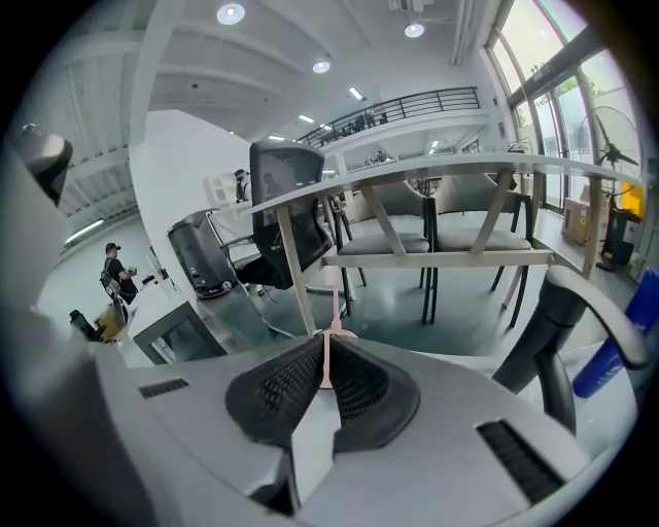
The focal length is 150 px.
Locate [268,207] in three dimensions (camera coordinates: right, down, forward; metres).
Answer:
(-0.165, -0.136, 0.380)

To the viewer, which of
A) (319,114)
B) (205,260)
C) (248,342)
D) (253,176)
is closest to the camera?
(253,176)

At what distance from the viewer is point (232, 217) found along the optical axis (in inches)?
50.61

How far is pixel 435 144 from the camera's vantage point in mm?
4059

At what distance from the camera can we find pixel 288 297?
4.292 feet

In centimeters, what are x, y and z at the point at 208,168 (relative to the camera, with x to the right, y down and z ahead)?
(-243.7, -181.2, 234.3)

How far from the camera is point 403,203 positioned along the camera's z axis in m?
0.816

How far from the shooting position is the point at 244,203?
46.41 inches

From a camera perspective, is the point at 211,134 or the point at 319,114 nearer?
the point at 211,134

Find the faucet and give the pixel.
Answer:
(556, 329)

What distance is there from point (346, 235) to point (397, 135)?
504.1 cm

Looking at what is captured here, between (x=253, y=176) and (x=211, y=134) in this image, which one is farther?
(x=211, y=134)

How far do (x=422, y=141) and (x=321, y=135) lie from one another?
3725 mm

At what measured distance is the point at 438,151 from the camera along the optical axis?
441.2 centimetres

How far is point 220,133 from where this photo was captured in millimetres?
2465

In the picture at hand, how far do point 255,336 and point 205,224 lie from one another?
148.5 centimetres

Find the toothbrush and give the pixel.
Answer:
[335,322]

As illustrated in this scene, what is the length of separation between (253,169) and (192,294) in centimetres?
215.4

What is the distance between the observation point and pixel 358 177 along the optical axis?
0.254 metres
